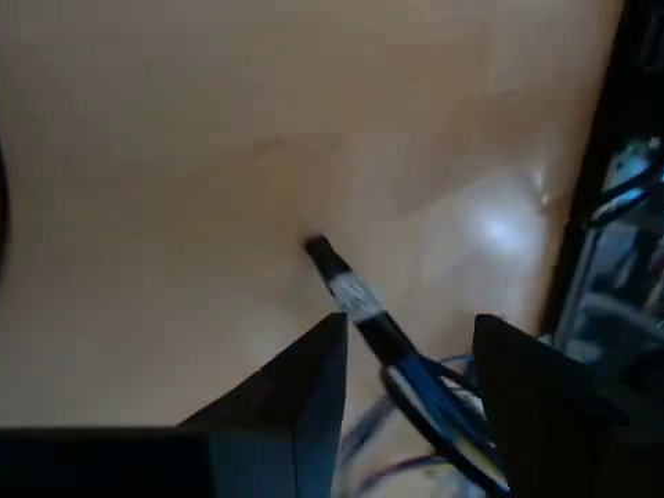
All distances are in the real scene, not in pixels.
(1) distance from pixel (269, 220) to pixel (311, 58)? Roughly is fine. Don't use digits.
Solution: Five centimetres.
(2) distance from pixel (238, 316) to pixel (119, 441)? Roughly is fine. Don't use digits.
Solution: Ten centimetres.
(3) distance from pixel (255, 97) to pixel (501, 378)? Roughly is fine. Don't use digits.
Solution: Nine centimetres.
(4) Pixel (238, 316) — depth? Roughly is fine. Don't use digits.
Solution: Fourteen centimetres.
(5) In this picture, how far from the camera is pixel (119, 441)? Roughly is fine. Don't use digits.
Solution: Four centimetres.
